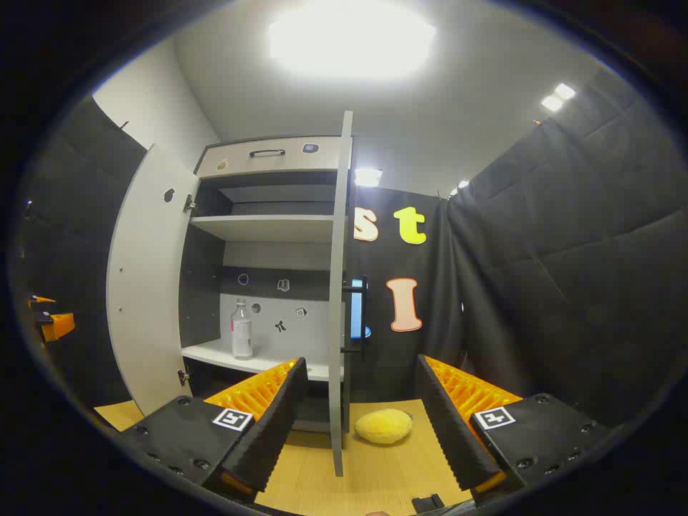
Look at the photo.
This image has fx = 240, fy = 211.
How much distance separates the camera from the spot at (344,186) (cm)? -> 34.4 cm.
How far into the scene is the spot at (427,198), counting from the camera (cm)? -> 134.2 cm.
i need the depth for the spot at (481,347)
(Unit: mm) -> 827 mm.
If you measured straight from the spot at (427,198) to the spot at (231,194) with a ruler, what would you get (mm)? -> 1130 mm.
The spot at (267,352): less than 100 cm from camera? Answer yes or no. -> Yes.
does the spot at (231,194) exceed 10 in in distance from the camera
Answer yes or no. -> Yes.
